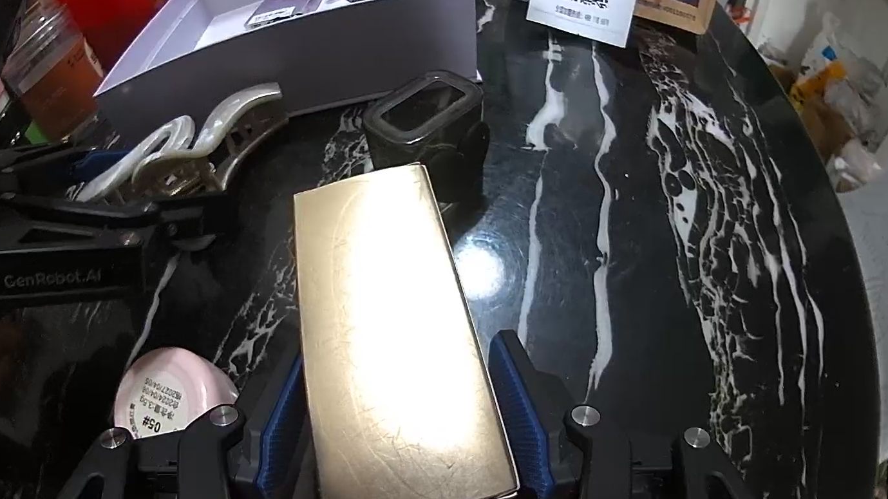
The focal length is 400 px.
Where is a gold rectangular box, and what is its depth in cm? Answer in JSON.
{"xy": [394, 341], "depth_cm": 9.4}
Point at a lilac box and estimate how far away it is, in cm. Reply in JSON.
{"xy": [310, 64], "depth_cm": 18.5}
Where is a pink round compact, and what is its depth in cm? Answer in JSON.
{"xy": [175, 393], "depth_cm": 10.7}
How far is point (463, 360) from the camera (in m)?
0.09
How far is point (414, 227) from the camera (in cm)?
11.1
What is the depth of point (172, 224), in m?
0.13
